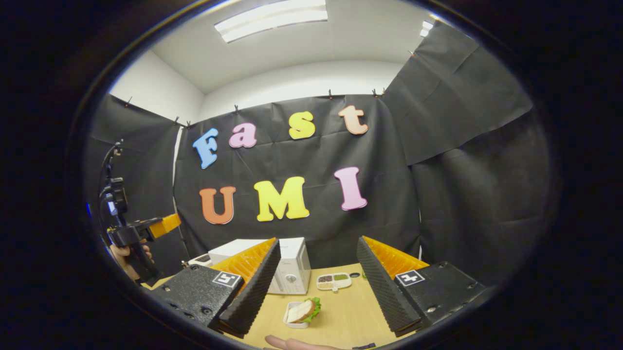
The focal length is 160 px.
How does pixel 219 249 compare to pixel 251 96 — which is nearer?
pixel 219 249

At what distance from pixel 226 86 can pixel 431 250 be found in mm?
3137

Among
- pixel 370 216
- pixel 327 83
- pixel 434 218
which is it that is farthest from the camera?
pixel 327 83

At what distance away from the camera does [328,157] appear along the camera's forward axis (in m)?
1.035

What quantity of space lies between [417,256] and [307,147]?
4.006ft

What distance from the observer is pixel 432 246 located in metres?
0.649

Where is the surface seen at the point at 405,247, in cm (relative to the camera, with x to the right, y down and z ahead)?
(62.8, 53.9, 82.6)

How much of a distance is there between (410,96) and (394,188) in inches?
28.30

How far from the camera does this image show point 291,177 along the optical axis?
3.373ft

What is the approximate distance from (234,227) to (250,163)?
0.525 metres

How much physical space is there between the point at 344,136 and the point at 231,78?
2.110 m

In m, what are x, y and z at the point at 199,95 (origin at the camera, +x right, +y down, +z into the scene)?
(-1.790, -1.479, 1.594)

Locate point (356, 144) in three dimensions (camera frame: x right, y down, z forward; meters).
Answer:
(0.301, -0.265, 1.038)

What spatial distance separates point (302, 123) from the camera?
110.4 centimetres

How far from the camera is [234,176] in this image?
1008mm

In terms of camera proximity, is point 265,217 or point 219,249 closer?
point 219,249

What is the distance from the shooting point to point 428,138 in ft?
2.208

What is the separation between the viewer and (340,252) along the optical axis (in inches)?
34.73

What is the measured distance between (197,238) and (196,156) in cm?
76.4

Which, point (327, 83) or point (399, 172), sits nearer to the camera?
point (399, 172)

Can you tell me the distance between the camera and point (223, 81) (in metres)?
1.658

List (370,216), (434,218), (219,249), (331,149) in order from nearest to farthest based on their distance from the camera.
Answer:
(219,249) < (434,218) < (370,216) < (331,149)

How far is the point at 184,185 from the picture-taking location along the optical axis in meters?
0.952
